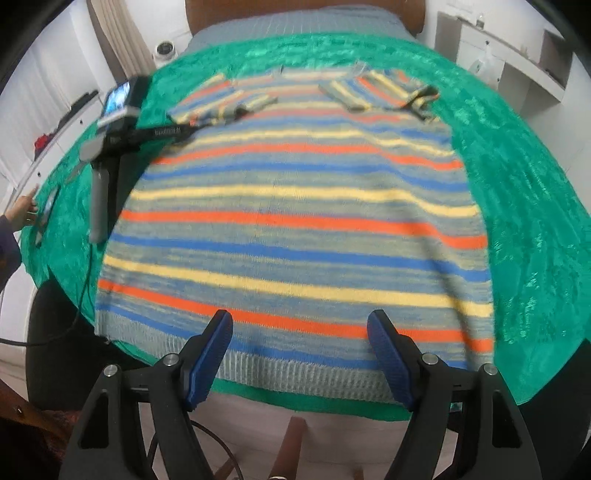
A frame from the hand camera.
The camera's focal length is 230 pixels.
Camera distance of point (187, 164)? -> 21.3 cm
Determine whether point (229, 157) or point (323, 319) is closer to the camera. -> Point (323, 319)
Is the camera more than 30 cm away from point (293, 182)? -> Nope
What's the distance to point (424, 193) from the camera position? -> 16.1 cm
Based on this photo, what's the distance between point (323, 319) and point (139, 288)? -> 17.1 cm
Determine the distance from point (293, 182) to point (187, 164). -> 12.7 cm
